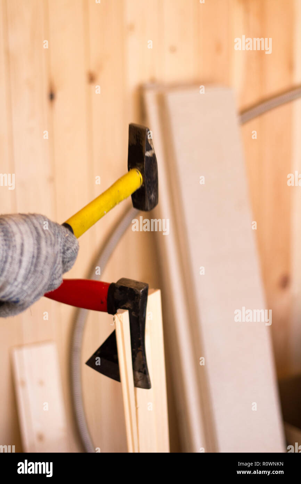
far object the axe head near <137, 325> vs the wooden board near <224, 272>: the wooden board
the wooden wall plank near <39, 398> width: 9 cm
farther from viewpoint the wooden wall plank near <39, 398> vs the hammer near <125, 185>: the wooden wall plank
